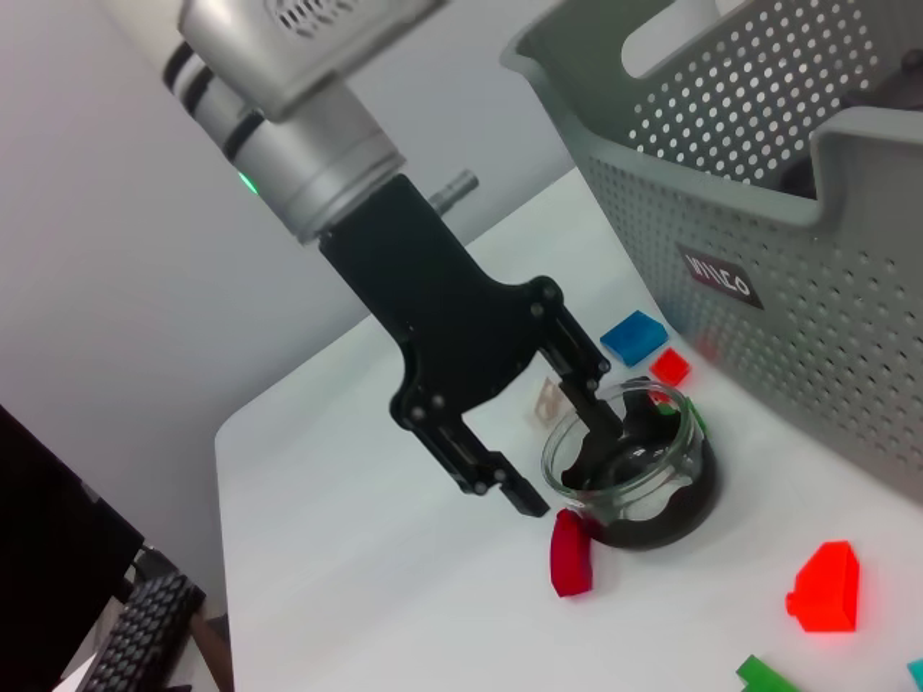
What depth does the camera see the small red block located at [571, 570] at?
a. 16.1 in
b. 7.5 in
a
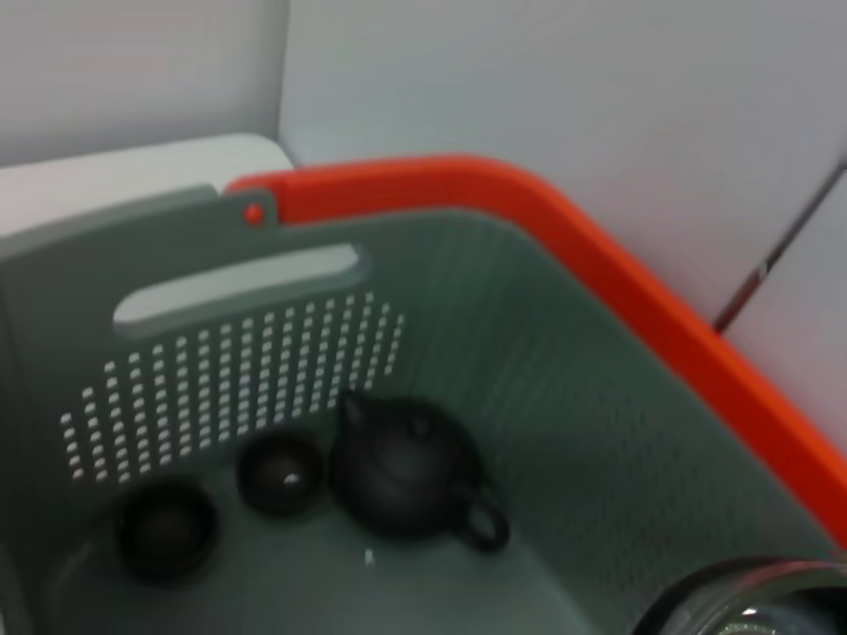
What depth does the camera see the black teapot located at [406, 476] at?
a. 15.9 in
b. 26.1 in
a
